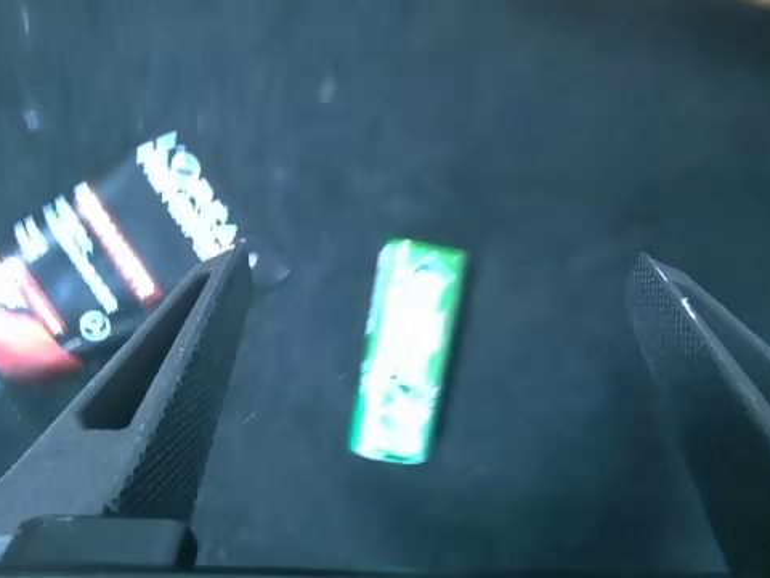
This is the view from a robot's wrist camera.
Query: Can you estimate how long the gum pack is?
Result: ~0.085 m
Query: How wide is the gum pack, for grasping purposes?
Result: ~0.032 m
